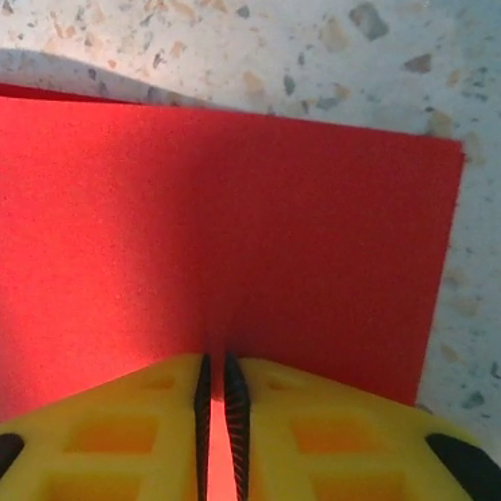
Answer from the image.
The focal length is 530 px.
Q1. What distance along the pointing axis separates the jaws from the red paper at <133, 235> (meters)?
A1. about 0.008 meters

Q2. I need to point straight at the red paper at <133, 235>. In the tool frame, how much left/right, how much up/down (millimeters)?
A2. left 15 millimeters; up 25 millimeters

